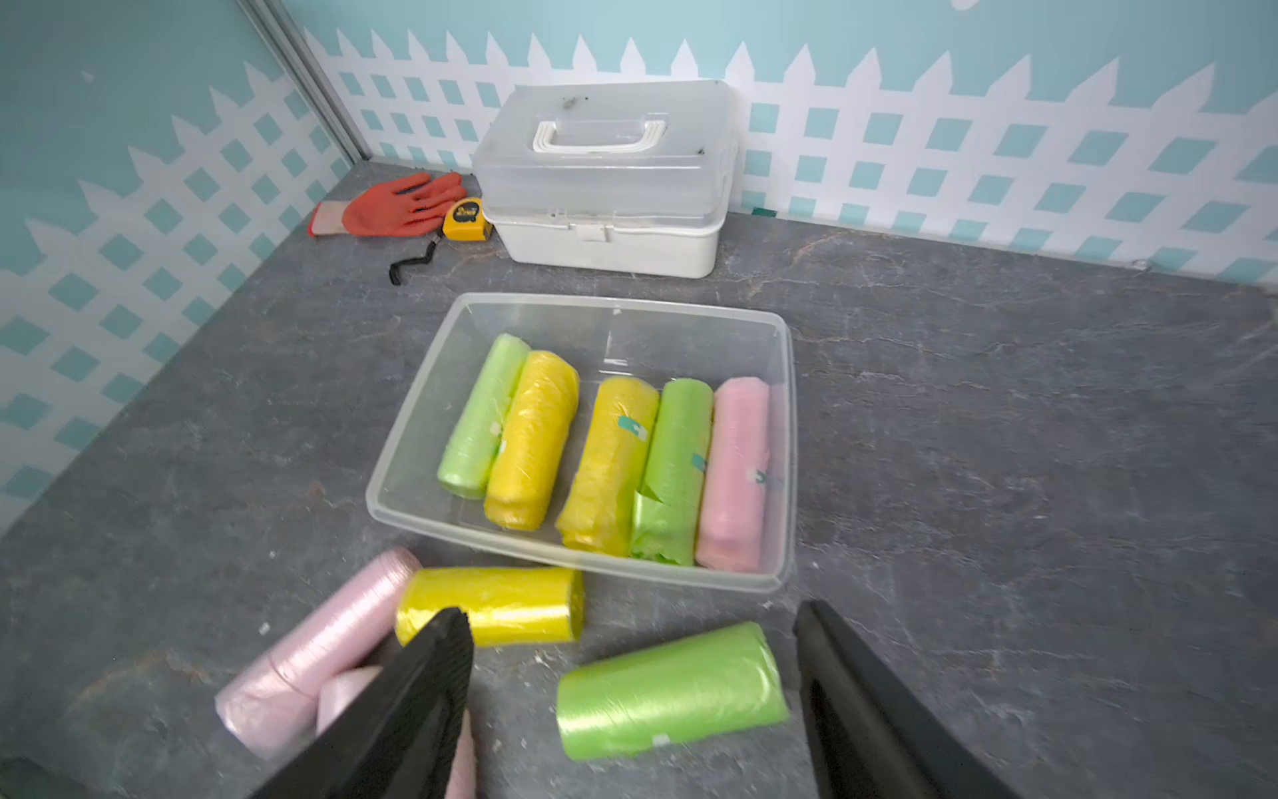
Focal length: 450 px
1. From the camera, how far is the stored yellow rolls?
About 14.9 inches.
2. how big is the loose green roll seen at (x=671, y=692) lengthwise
About 5.6 inches.
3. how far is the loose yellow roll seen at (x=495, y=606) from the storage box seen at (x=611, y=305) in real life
About 9.4 inches.
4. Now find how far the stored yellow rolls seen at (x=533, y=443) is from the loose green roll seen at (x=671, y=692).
About 7.8 inches.
